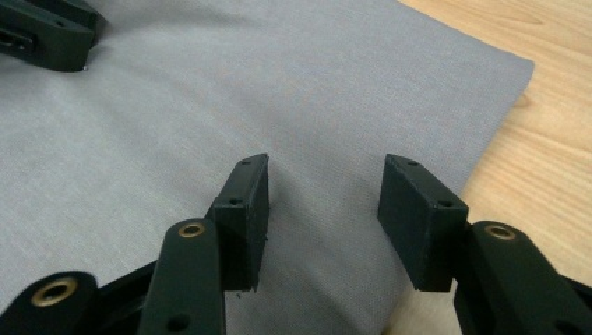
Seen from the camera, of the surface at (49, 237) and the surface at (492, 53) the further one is the surface at (492, 53).
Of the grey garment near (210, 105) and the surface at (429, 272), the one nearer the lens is the surface at (429, 272).
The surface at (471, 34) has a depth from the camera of 6.5 in.
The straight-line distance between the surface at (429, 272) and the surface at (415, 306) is 0.9 in.
